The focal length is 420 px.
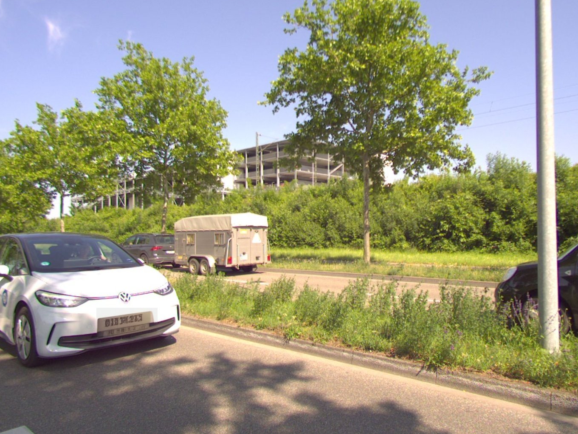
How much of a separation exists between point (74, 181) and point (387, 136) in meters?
29.3

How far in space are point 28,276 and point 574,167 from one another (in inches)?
1240

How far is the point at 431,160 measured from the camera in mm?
15514

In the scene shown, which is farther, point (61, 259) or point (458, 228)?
point (458, 228)

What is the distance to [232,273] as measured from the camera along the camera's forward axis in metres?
14.8

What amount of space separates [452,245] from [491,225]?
7.85ft

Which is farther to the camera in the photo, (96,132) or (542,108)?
(96,132)

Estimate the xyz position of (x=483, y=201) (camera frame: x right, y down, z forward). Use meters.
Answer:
(12.46, -0.96, 26.60)

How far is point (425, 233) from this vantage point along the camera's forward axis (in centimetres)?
2712

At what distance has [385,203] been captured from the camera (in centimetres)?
3117

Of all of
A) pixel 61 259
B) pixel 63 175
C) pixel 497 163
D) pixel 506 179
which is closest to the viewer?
pixel 61 259

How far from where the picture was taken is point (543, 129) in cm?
424

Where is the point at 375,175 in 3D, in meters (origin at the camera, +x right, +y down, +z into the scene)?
(4.04, -1.88, 19.50)

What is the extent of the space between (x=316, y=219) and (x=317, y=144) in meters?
15.4

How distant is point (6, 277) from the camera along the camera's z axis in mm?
5639

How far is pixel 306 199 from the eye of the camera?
1545 inches

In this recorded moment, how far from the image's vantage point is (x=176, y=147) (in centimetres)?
2535

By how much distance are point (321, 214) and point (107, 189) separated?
69.5ft

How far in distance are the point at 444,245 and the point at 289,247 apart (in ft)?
42.3

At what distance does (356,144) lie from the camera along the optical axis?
16.7m

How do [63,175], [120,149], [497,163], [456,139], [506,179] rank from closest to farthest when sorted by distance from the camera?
[456,139], [120,149], [506,179], [497,163], [63,175]

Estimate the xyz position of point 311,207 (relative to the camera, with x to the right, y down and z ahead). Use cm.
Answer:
(189, -76, 3538)

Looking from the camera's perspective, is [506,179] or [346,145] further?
[506,179]
